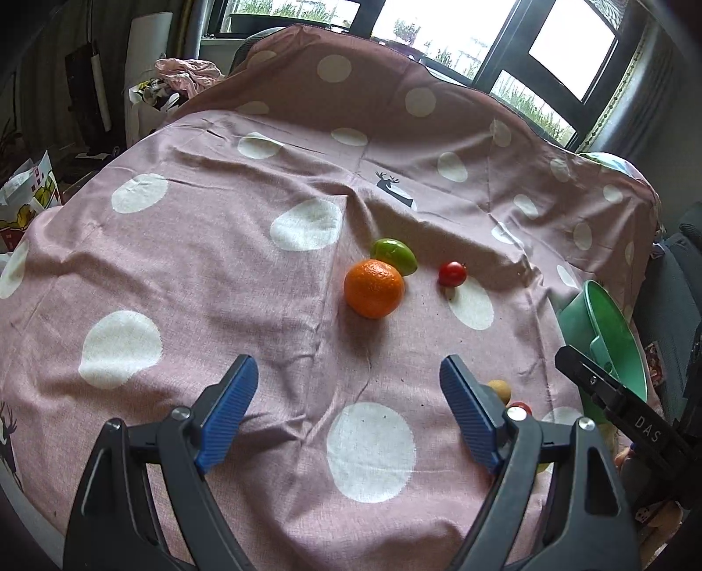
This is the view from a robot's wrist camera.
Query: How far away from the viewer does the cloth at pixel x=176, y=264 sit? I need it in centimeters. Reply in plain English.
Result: 18.2 centimetres, roughly.
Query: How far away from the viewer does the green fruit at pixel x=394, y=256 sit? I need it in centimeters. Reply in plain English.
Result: 23.3 centimetres, roughly.
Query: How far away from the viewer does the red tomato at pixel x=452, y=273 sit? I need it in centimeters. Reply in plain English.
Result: 26.1 centimetres, roughly.
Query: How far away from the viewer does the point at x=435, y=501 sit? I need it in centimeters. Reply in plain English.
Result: 12.8 centimetres, roughly.
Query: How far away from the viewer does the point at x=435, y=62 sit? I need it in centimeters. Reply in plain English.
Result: 85.8 centimetres, roughly.
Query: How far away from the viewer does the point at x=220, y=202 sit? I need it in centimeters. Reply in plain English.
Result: 23.6 centimetres, roughly.
